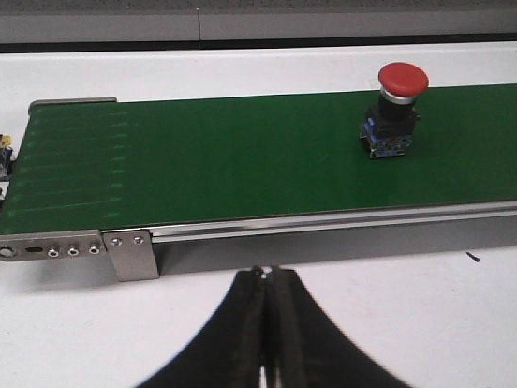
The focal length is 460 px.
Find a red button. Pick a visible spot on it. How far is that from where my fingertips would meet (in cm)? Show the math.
Where the fingertips would meet: pixel (263, 327), depth ~ 11.6 cm
Red button: pixel (402, 79), depth ~ 36.0 cm
Forward = object depth - fingertip depth = 36.0 - 11.6 = 24.4 cm
Right of the fingertips ~ 10.7 cm
Down from the fingertips ~ -12.4 cm
Straight-line distance = sqrt(forward**2 + right**2 + down**2) = sqrt(24.4**2 + 10.7**2 + (-12.4)**2) = 29.4 cm
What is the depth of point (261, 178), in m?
0.38
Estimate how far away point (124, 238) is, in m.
0.35
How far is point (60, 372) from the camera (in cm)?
34.6
